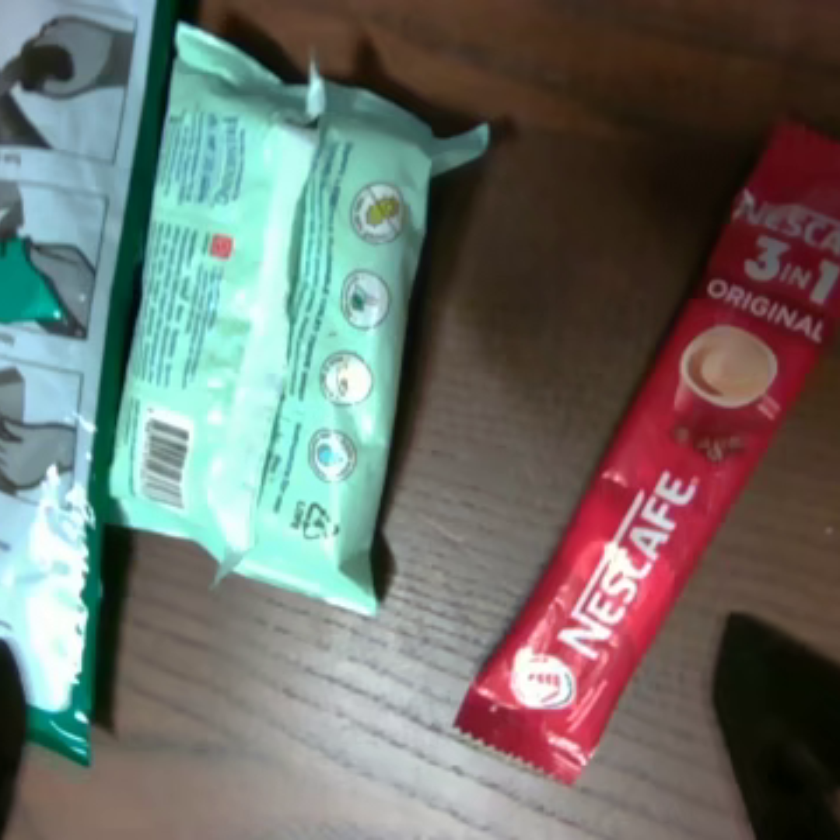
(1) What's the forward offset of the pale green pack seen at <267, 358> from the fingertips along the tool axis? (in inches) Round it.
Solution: 4 in from the fingertips.
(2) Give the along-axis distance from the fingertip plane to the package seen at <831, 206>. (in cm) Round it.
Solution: Roughly 9 cm ahead of the tips.
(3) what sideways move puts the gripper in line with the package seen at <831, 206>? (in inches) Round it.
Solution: Something like 4 in to the right.
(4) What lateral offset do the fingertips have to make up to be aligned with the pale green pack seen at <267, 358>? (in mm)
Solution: Approximately 20 mm to the left.
